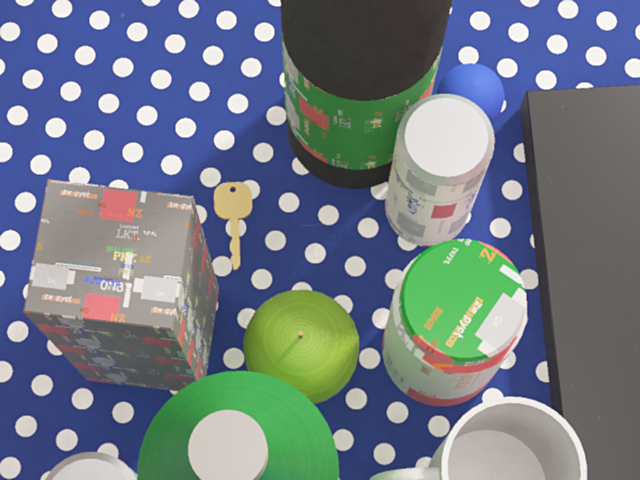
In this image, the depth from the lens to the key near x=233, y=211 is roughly 87.2 cm.
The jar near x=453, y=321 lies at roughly 71.4 cm from the camera.
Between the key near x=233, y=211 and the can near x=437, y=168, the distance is 17.6 cm.
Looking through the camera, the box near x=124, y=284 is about 66.1 cm away.
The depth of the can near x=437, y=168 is 74.3 cm.
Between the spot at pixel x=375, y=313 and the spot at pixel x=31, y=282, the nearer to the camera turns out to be the spot at pixel x=31, y=282.
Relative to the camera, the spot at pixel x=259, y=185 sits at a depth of 88.0 cm.
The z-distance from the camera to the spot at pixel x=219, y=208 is 87.2 cm.
